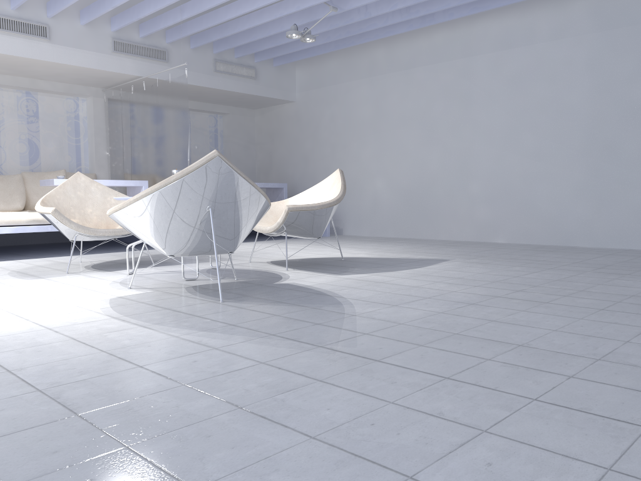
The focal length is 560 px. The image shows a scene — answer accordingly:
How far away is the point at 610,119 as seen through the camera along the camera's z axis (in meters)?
5.41

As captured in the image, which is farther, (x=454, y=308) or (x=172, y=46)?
(x=172, y=46)

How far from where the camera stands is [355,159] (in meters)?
7.71

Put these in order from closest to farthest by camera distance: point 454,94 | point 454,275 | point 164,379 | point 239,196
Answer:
point 164,379 → point 239,196 → point 454,275 → point 454,94

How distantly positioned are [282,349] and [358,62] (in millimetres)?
6363

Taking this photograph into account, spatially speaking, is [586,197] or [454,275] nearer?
[454,275]

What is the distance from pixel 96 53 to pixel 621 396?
6.37 metres

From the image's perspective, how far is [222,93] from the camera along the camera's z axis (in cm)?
777

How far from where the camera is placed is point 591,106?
5.53 metres

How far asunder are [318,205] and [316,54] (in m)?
4.19

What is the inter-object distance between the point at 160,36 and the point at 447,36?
3475mm

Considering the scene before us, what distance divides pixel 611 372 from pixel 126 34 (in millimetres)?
6440

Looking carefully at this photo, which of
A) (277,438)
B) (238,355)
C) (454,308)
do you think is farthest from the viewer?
(454,308)

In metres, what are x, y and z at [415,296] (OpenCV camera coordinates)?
(0.49, 0.29, 2.87)

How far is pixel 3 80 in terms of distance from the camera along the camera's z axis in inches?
255

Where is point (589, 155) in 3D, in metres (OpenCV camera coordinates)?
(2.70, -0.86, 5.57)

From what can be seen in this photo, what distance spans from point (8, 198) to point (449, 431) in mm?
6493

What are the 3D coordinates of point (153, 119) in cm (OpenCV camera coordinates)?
(-197, -142, 652)

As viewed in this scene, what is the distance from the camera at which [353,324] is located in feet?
7.35

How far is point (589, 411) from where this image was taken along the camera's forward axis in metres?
1.31

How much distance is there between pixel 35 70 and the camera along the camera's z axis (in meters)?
6.30

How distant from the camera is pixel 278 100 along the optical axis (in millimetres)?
8349
